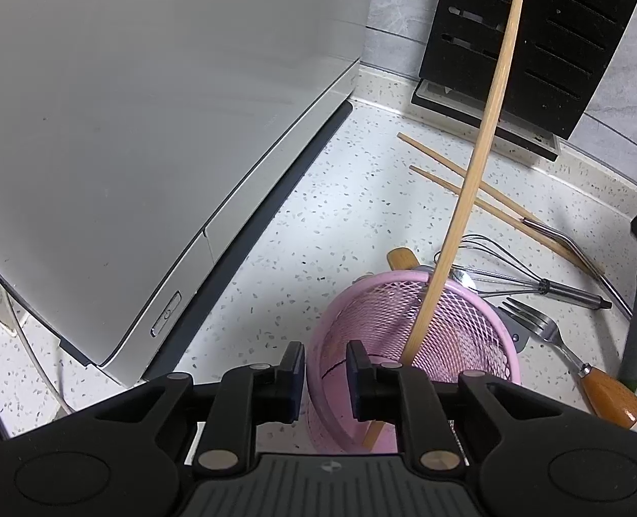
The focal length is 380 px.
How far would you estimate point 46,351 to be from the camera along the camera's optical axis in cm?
21.2

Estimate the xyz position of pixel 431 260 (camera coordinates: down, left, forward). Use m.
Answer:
(0.001, -0.088, 0.285)

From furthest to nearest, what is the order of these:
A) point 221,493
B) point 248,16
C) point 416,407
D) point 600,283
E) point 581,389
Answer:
point 600,283 > point 581,389 > point 248,16 > point 416,407 > point 221,493

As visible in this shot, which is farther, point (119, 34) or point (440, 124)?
point (440, 124)

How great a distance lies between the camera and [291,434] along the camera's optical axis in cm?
20.3

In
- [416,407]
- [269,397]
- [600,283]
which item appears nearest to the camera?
[416,407]

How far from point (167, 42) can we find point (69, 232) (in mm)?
75

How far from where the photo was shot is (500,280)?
0.915 ft

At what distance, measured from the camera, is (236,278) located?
0.859 ft

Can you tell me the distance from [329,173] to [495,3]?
215 millimetres

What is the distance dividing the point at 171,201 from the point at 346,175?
197mm

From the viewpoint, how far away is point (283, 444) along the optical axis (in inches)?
7.83

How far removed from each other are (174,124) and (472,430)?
150 millimetres

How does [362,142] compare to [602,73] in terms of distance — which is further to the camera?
[362,142]

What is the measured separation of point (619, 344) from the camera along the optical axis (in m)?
0.248

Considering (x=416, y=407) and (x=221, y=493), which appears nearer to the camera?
(x=221, y=493)

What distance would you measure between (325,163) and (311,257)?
10.7 centimetres

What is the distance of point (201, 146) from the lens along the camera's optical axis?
168mm

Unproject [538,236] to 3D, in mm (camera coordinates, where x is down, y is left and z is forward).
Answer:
(-21, -206, 310)

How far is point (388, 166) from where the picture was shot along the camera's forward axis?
0.345 metres

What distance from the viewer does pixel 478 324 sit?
168 mm

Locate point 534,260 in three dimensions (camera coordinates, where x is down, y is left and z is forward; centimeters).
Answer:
(0.2, -19.1, 29.4)

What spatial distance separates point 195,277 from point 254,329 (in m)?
0.054
